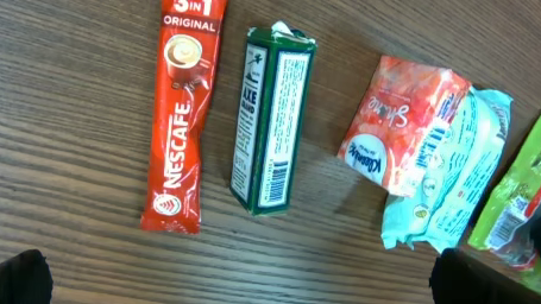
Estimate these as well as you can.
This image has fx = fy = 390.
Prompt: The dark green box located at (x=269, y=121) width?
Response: 1.4 in

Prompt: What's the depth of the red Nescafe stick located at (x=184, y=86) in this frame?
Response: 7.6 in

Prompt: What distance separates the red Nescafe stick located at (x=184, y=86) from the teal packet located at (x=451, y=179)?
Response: 7.4 in

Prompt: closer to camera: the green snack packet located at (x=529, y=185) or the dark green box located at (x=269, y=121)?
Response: the dark green box

